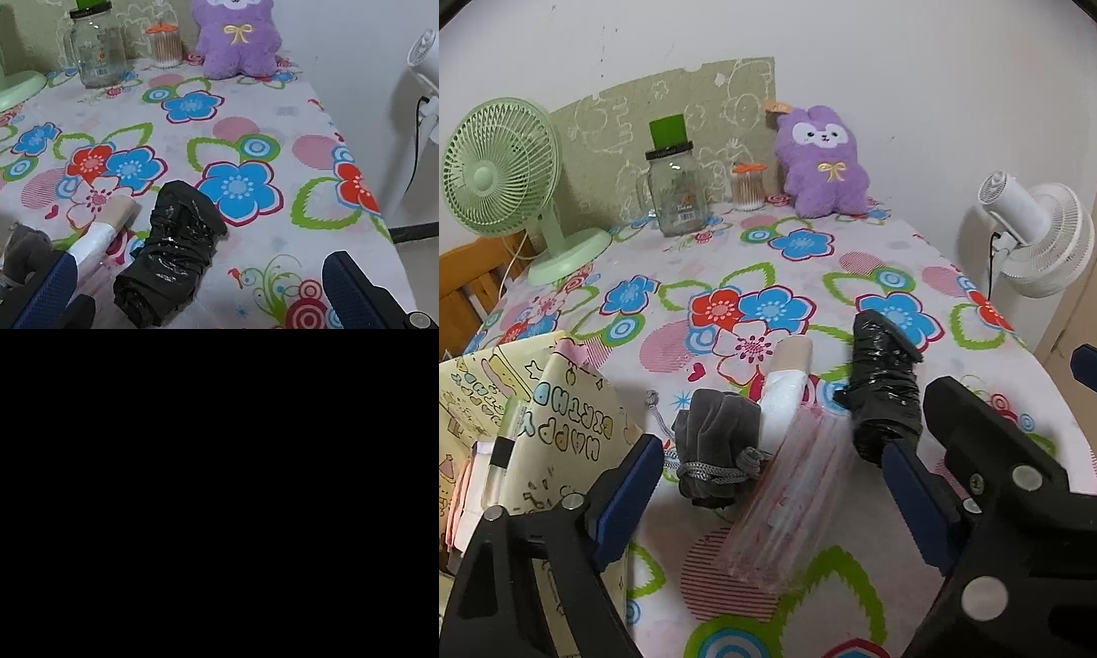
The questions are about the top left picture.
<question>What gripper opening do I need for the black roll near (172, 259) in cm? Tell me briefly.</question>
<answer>The black roll near (172, 259) measures 4.5cm across.</answer>
